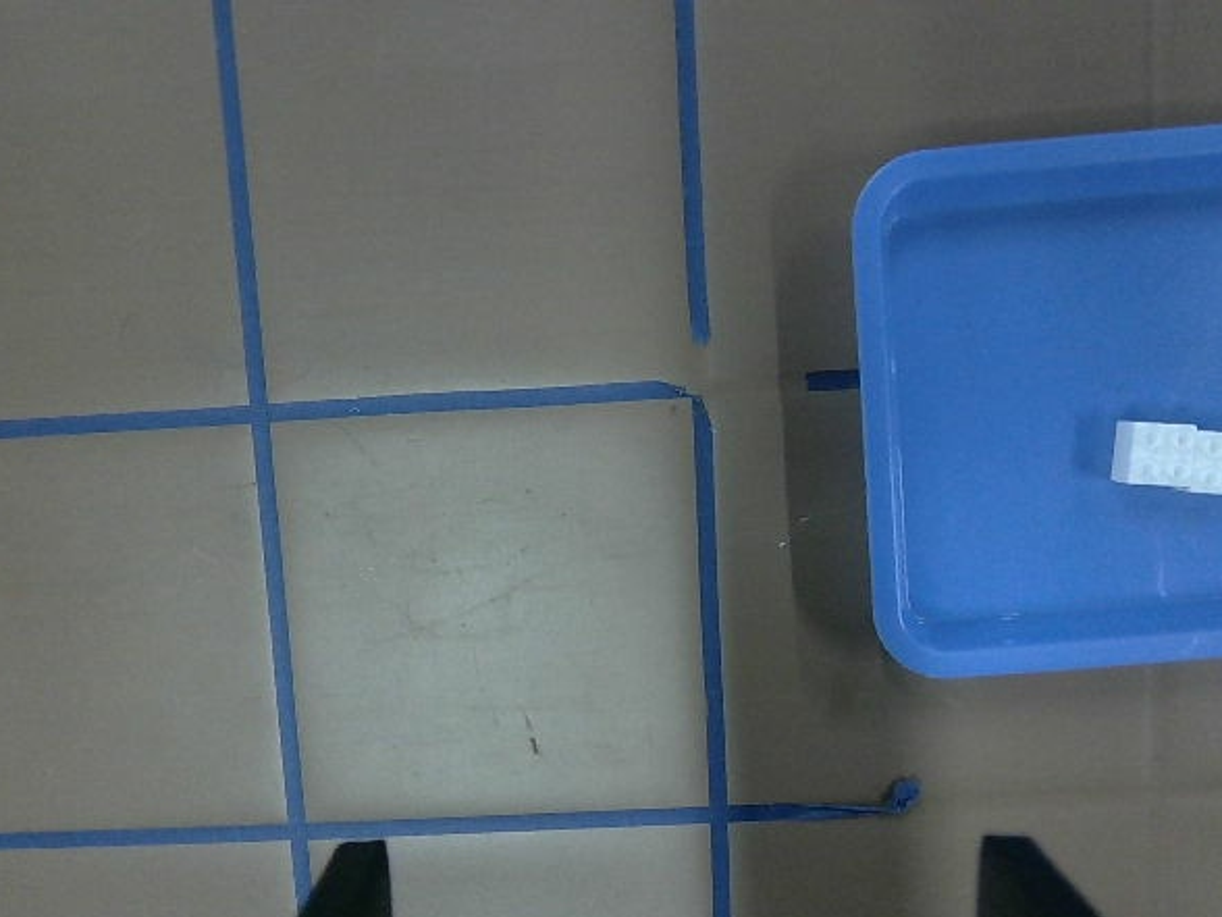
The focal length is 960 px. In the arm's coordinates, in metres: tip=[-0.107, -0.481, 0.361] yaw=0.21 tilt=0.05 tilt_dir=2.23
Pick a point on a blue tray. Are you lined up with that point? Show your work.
Blue tray: at (1058, 290)
Where the gripper would land: (657, 560)
Gap right in the picture: about 0.213 m
Gap up in the picture: about 0.141 m
Picture right, in the arm's axes = (cos(yaw), sin(yaw)) = (cos(0.21), sin(0.21)) = (0.978, 0.208)
Picture up, in the arm's axes = (-sin(yaw), cos(yaw)) = (-0.208, 0.978)
Move = gap right * picture right + gap up * picture up = 0.213 * (0.978, 0.208) + 0.141 * (-0.208, 0.978) = (0.179, 0.182) m
New position = tip + move = (-0.107, -0.481) + (0.179, 0.182) = (0.072, -0.299) m
Distance to move = sqrt(0.179^2 + 0.182^2) = 0.255 m
Lined up (within 0.02 m)? 0.255 >= 0.02, so no
